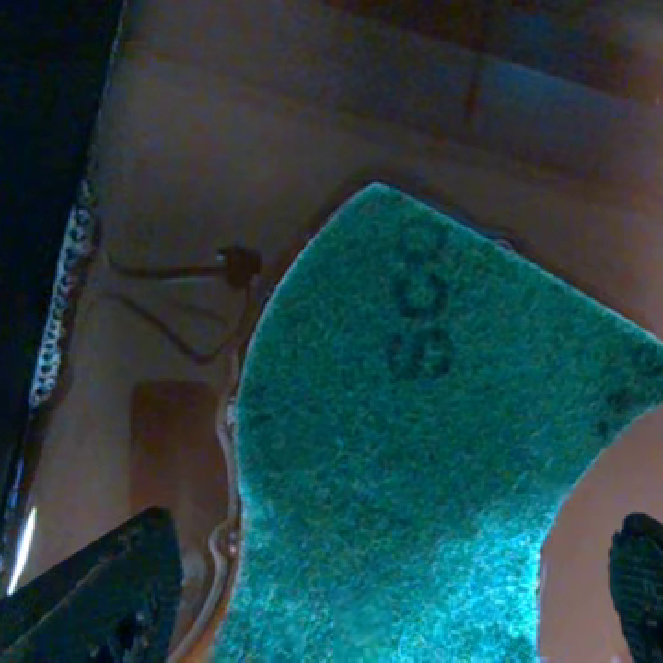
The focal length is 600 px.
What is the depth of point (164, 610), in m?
0.092
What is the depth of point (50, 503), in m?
0.111
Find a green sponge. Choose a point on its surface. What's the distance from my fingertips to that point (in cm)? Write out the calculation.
Where the fingertips would meet: pixel (391, 544), depth ≈ 9.5 cm
Green sponge: pixel (430, 442), depth ≈ 9.9 cm
Ahead = object depth − fingertip depth = 9.9 − 9.5 = 0.4 cm
Right of the fingertips ≈ 0.6 cm
Down from the fingertips ≈ -1.6 cm
Straight-line distance = √(ahead² + right² + down²) = √(0.4² + 0.6² + (-1.6)²) = 1.8 cm
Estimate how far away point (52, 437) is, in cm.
11.0
